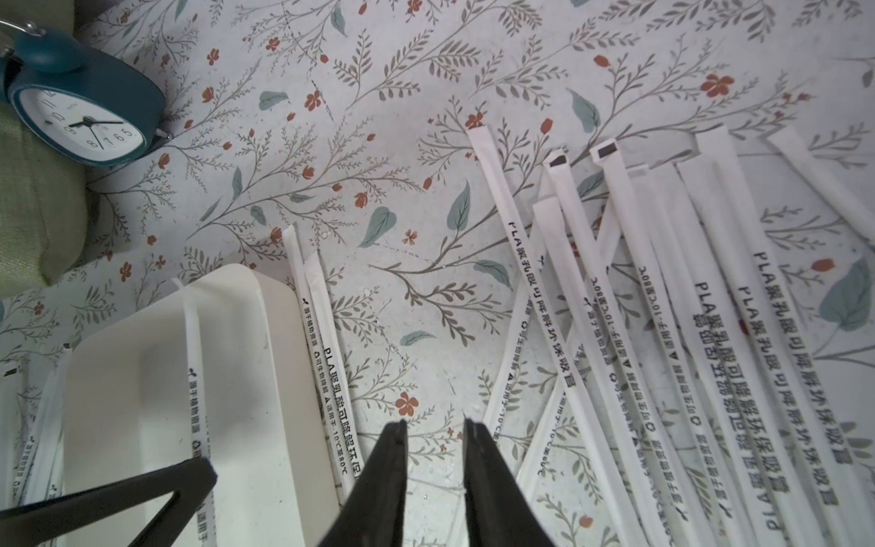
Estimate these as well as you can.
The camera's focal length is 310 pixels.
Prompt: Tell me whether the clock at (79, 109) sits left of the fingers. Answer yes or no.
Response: Yes

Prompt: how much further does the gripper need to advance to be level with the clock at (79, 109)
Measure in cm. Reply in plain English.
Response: In the pointing direction, the distance still to close between the jaws and the clock at (79, 109) is 22.3 centimetres.

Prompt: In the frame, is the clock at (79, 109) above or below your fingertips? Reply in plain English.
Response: In the frame, the clock at (79, 109) is above the fingertips.

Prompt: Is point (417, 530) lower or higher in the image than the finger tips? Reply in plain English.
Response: In the image, point (417, 530) appears lower than the finger tips.

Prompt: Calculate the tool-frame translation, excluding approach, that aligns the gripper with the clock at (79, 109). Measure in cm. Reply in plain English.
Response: The alignment correction needed for the clock at (79, 109) in the tool frame is 30.2 centimetres to the left and 8.5 centimetres up.

